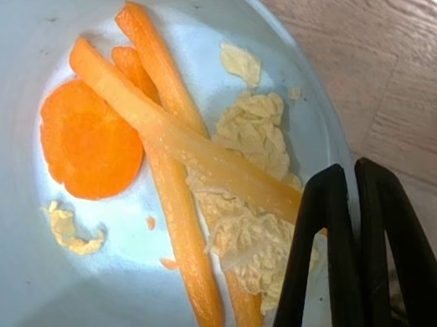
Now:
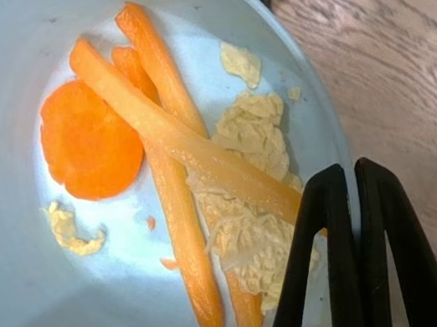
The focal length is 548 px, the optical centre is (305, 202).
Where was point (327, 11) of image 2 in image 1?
out of view
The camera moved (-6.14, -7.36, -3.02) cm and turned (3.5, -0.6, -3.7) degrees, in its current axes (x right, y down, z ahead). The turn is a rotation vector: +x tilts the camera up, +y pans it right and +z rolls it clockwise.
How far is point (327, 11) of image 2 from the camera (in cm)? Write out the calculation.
Match in image 1: out of view, so can't triangulate
Estimated depth ≈ 74.4 cm
